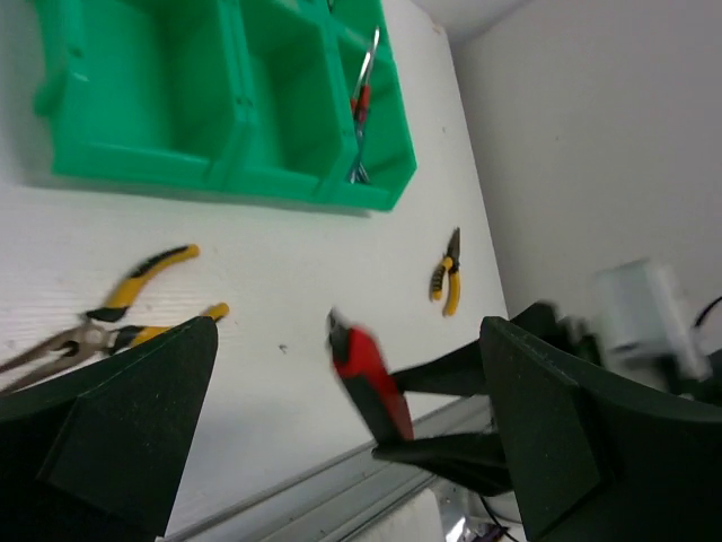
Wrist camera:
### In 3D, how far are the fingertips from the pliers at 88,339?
226 mm.

